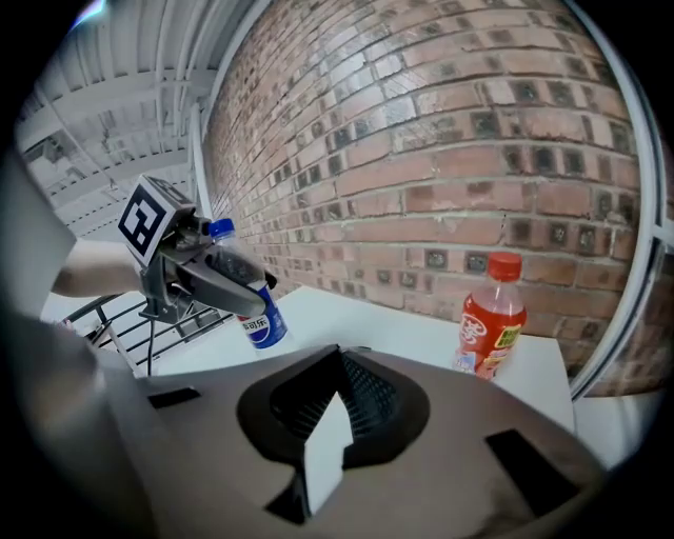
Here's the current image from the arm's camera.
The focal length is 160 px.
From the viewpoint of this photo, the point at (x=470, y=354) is 126 millimeters away.
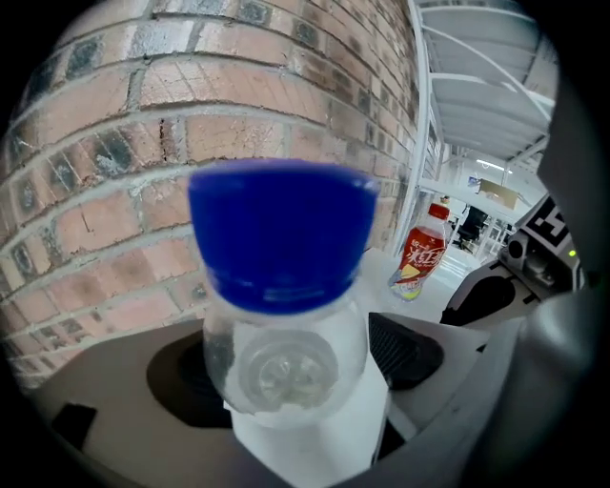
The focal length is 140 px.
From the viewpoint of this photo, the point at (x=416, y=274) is 203 millimeters away.
